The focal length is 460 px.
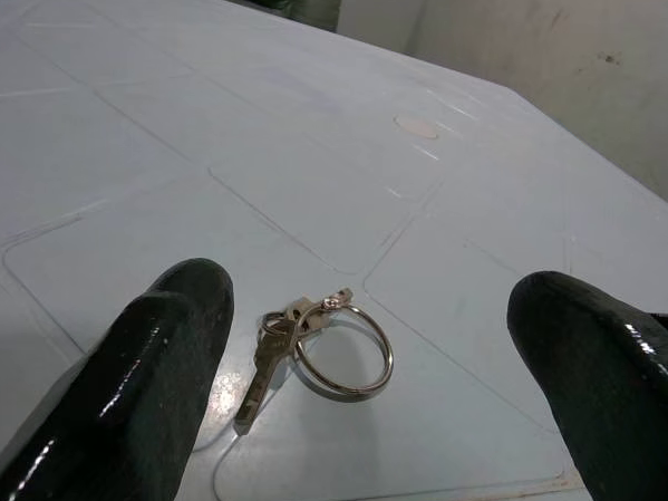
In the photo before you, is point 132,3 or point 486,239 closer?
point 486,239

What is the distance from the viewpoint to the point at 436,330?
0.655 feet

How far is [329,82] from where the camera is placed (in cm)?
49.7

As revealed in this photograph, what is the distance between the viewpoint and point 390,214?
0.28 meters

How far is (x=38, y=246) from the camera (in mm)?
168

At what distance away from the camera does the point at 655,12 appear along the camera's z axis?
34.19 inches

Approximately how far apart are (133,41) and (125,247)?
0.30 meters

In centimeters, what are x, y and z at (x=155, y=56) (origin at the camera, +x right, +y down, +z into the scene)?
(-15.2, -16.6, 38.7)

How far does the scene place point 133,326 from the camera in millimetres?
69

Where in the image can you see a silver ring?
(315, 354)

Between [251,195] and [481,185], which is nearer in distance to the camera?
[251,195]

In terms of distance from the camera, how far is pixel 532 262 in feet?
0.93

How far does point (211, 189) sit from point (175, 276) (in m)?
0.16

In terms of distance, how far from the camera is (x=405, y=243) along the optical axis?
0.26 meters

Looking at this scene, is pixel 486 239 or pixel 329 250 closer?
pixel 329 250

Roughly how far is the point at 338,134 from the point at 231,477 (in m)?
0.29

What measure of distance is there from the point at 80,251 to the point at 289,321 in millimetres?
84

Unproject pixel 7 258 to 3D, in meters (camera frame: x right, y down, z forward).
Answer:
(-0.113, 0.003, 0.159)
